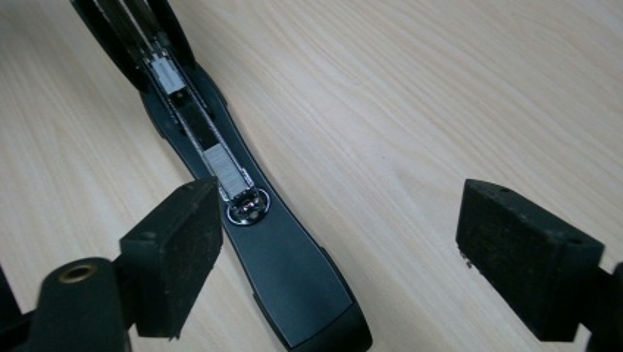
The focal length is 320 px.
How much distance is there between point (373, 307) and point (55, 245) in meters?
0.209

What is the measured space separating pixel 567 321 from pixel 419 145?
17.8 cm

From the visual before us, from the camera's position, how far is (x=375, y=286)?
19.9cm

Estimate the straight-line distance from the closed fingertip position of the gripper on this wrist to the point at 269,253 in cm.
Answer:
9.4

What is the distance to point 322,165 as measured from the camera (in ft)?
0.750

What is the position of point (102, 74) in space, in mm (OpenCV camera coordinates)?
(-169, -82, 256)

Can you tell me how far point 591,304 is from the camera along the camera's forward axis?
63mm

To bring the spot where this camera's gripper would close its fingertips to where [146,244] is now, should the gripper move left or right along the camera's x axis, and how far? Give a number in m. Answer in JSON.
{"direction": "left", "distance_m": 0.042}

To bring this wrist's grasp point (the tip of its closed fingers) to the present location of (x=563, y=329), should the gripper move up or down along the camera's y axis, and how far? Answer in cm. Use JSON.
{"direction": "down", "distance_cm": 2.6}

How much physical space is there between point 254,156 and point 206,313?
107mm

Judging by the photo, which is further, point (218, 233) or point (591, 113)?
point (591, 113)

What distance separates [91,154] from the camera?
230 mm

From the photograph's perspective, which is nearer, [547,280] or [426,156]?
[547,280]

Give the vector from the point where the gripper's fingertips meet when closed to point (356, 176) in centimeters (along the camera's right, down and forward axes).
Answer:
(2.3, -0.6, 11.3)

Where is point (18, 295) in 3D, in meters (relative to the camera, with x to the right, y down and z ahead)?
(-0.180, 0.074, 0.196)

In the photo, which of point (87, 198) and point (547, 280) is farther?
point (87, 198)

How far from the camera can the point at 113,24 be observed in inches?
7.45

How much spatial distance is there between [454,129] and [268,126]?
0.460 ft

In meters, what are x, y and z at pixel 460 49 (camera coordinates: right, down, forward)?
(0.126, -0.107, 0.268)

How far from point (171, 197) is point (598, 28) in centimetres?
37.1

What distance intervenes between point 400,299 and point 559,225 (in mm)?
143

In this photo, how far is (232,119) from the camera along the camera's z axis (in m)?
0.242

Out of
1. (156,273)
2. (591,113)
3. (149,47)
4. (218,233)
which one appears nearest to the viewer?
(156,273)

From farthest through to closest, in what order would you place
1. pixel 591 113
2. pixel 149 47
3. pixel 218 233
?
pixel 591 113 > pixel 149 47 > pixel 218 233

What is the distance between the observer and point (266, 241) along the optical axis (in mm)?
193

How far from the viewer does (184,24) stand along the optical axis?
276 mm

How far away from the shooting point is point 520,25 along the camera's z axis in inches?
10.93
